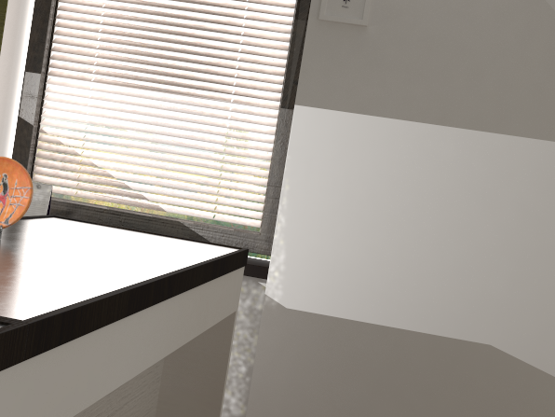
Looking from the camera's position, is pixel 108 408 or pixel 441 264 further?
pixel 441 264

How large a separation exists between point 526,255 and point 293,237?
857 mm

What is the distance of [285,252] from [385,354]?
53 centimetres

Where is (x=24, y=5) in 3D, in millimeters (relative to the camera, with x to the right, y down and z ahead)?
(-1065, -857, 3534)

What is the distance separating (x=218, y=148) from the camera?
346 centimetres

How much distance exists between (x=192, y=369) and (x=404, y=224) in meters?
0.95

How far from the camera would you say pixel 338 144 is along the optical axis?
307 cm

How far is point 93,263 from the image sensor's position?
6.03 ft

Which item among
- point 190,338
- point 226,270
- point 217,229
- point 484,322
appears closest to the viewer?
point 190,338

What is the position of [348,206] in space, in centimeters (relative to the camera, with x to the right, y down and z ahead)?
(27, -1, 307)

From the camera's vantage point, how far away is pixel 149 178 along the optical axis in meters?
3.52

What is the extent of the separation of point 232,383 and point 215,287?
43.9 inches

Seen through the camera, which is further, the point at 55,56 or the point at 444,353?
the point at 55,56

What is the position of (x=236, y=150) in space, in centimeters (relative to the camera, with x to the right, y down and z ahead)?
(-17, -24, 346)

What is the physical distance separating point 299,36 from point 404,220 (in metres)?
0.89

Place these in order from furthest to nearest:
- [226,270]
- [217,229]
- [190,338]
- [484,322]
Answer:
[217,229]
[484,322]
[226,270]
[190,338]

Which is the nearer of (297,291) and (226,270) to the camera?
(226,270)

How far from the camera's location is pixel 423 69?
301 cm

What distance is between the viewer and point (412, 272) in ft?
9.94

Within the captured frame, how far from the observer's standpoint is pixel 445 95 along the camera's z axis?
2996 mm

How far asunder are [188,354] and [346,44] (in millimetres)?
1272

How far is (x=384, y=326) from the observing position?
3.05 metres

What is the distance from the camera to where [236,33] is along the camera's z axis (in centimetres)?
343
